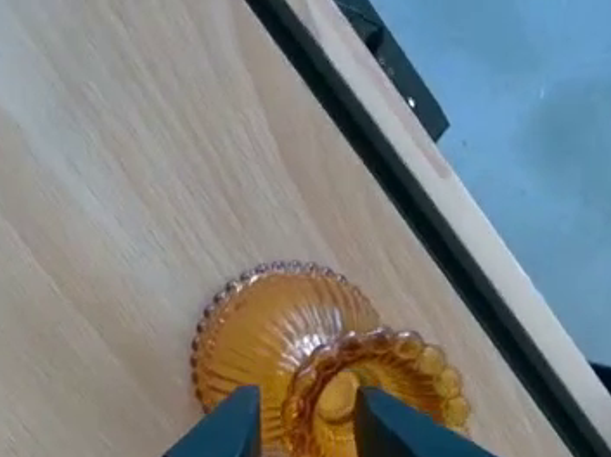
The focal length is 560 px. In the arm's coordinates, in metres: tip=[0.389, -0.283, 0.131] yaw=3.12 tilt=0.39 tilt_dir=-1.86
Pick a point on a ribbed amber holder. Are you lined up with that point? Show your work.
Ribbed amber holder: at (293, 338)
Spot straight below the gripper: (293, 387)
Gap right in the picture ≈ 0.004 m
Gap up in the picture ≈ 0.011 m
Picture right, in the arm's axes = (cos(yaw), sin(yaw)) = (cos(3.12), sin(3.12)) = (-1.000, 0.022)
Picture up, in the arm's axes = (-sin(yaw), cos(yaw)) = (-0.022, -1.000)
Move = gap right · picture right + gap up · picture up = 0.004 · (-1.000, 0.022) + 0.011 · (-0.022, -1.000) = (-0.004, -0.011) m
Goal = tip + move = (0.389, -0.283) + (-0.004, -0.011) = (0.385, -0.294) m
Distance to move = √((-0.004)² + (-0.011)²) = 0.012 m
Lined up (within 0.02 m)? 0.012 < 0.02, so yes
